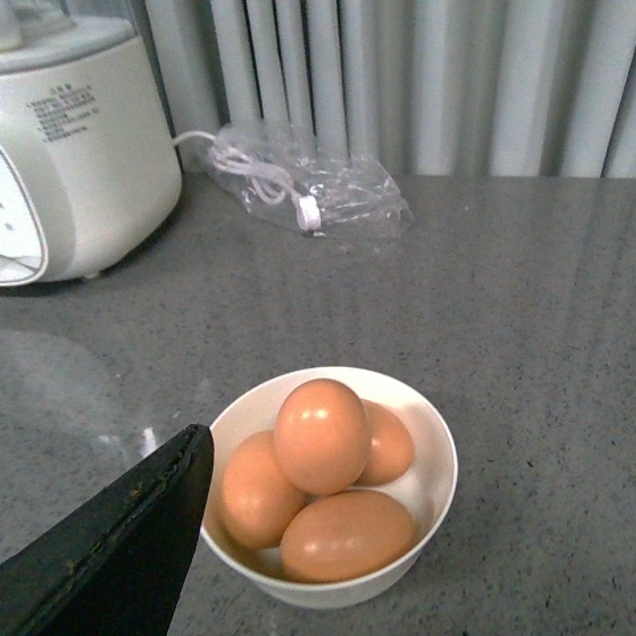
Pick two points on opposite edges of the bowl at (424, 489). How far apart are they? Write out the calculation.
Real size ≈ 11.6 cm
Edges: (319, 608), (342, 367)
Size in pixels = sqrt((342 - 319)^2 + (608 - 367)^2) = 242 px
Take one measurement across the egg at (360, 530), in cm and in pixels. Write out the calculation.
Real size ≈ 5.6 cm
Edges: (280, 555), (410, 516)
Size in pixels = sqrt((410 - 280)^2 + (555 - 516)^2) = 136 px
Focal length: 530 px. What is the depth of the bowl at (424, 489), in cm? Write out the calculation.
Distance from the camera = focal length * real size / size in pixels = 530 * 11.6 / 242 = 25.4 cm
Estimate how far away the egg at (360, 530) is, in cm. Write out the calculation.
Distance from the camera = focal length * real size / size in pixels = 530 * 5.6 / 136 = 21.8 cm
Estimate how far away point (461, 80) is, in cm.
56.9
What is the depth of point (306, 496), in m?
0.240
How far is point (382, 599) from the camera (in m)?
0.233
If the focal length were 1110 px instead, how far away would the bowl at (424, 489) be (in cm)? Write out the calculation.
Distance from the camera = focal length * real size / size in pixels = 1110 * 11.6 / 242 = 53.2 cm
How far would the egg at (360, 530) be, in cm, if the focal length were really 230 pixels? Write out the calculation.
Distance from the camera = focal length * real size / size in pixels = 230 * 5.6 / 136 = 9.5 cm
